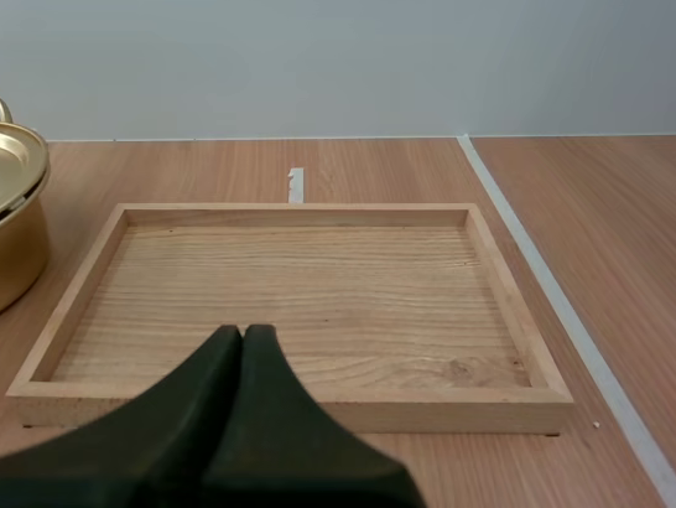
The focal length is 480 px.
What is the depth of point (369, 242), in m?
0.333
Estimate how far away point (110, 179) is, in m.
0.427
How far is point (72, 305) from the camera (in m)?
0.269
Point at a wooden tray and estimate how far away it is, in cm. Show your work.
Position in the image: (393, 302)
Endpoints: (53, 315), (532, 319)
Span in pixels = √((532 − 53)² + (319 − 315)²) = 479 px
True span ≈ 26.0 cm
Distance from the camera = focal length × true span / span in pixels = 480 × 26.0 / 479 = 26.1 cm
